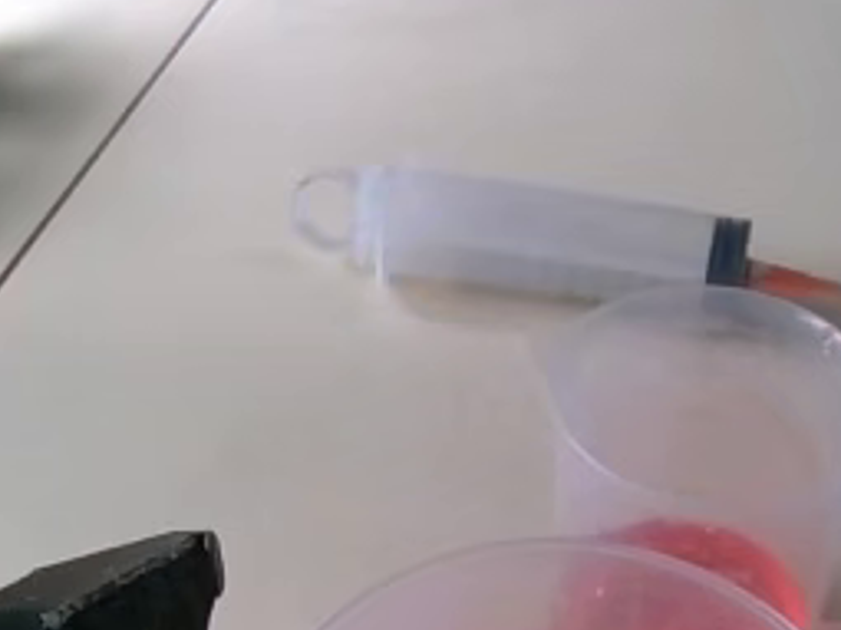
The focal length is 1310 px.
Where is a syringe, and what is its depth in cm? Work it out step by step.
Location: (539, 239)
Endpoints: (565, 295), (575, 193)
Apparent size = sqrt((575 - 565)^2 + (295 - 193)^2) = 102 px
True size ≈ 3.4 cm
Distance from the camera = focal length * true size / apparent size = 1310 * 3.4 / 102 = 43.7 cm
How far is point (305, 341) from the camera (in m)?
0.41
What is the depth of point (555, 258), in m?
0.43
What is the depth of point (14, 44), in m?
0.55
